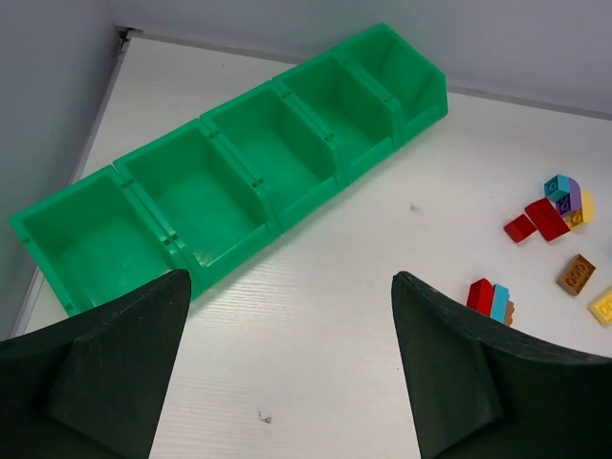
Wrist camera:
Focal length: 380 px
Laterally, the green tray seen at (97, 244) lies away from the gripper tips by 25.4 centimetres to the left.
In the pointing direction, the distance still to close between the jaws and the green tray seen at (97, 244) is 20.5 centimetres.
